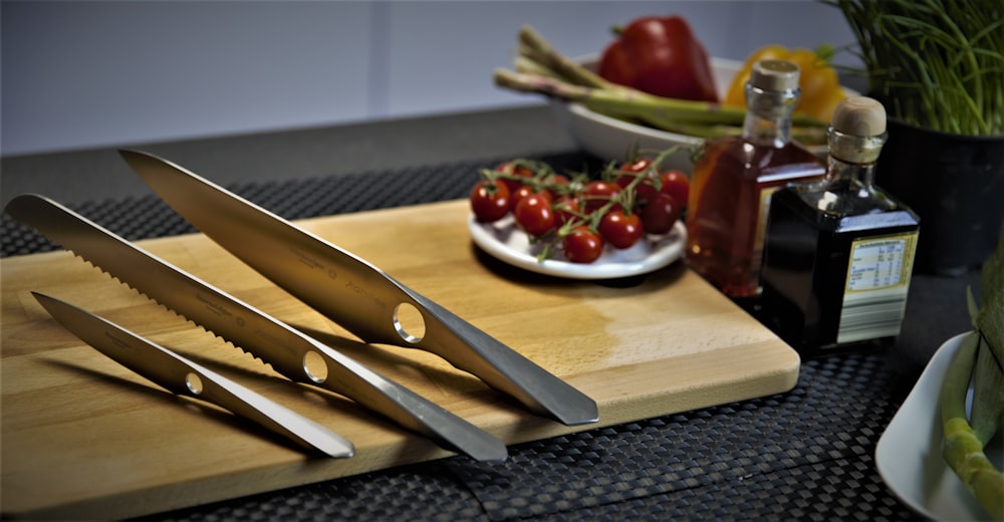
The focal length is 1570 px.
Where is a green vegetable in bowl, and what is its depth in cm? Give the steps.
Position in the image: (626, 98)
Endpoints: (500, 68), (822, 141)
Apparent size = sqrt((822 - 500)^2 + (141 - 68)^2) = 330 px
Physical size: about 26.9 cm
Depth = focal length * physical size / apparent size = 1570 * 26.9 / 330 = 128.0 cm
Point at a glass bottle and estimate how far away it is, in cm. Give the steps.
Position in the image: (839, 245)
Endpoints: (821, 353), (861, 96)
Apparent size = sqrt((861 - 821)^2 + (353 - 96)^2) = 260 px
Physical size: about 16.4 cm
Depth = focal length * physical size / apparent size = 1570 * 16.4 / 260 = 99.0 cm
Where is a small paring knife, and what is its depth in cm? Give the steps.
Position in the image: (192, 376)
Endpoints: (32, 292), (351, 455)
Apparent size = sqrt((351 - 32)^2 + (455 - 292)^2) = 358 px
Physical size: about 20.4 cm
Depth = focal length * physical size / apparent size = 1570 * 20.4 / 358 = 89.5 cm
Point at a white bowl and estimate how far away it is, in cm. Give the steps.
Position in the image: (636, 135)
Endpoints: (569, 132), (855, 92)
Apparent size = sqrt((855 - 569)^2 + (132 - 92)^2) = 289 px
Physical size: about 23.1 cm
Depth = focal length * physical size / apparent size = 1570 * 23.1 / 289 = 125.5 cm
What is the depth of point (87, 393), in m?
0.906
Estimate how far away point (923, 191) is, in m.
1.090
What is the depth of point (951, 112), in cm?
107.6
